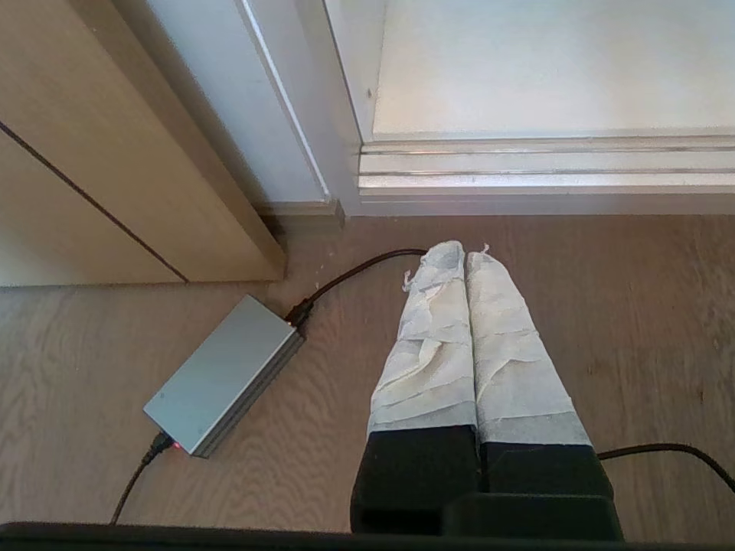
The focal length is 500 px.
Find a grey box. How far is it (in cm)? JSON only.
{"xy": [199, 404], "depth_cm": 66.0}
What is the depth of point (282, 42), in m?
0.517
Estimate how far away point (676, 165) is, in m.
0.752
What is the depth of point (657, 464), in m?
0.644
